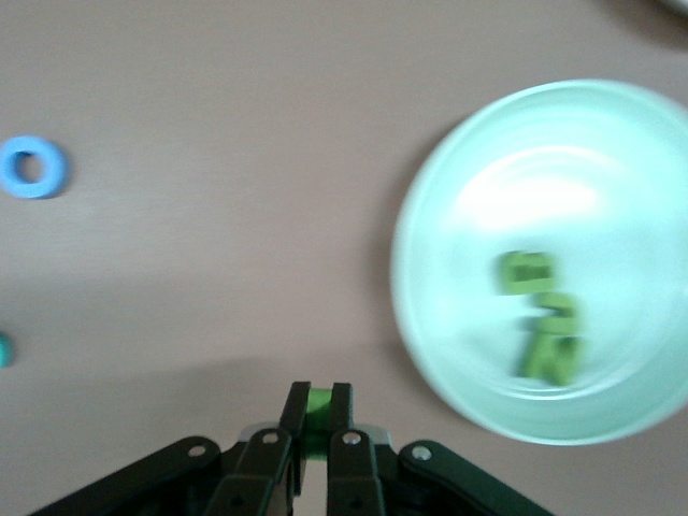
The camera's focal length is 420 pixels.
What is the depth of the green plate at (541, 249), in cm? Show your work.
Actual size ≈ 18.4 cm
Edge pixels: (539, 86), (539, 442)
Size in pixels = 442 - 86 = 356 px
Distance from the camera = focal length × actual size / size in pixels = 420 × 18.4 / 356 = 21.7 cm
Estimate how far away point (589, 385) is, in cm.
23.4
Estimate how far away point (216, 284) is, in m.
0.231
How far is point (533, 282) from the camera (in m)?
0.229
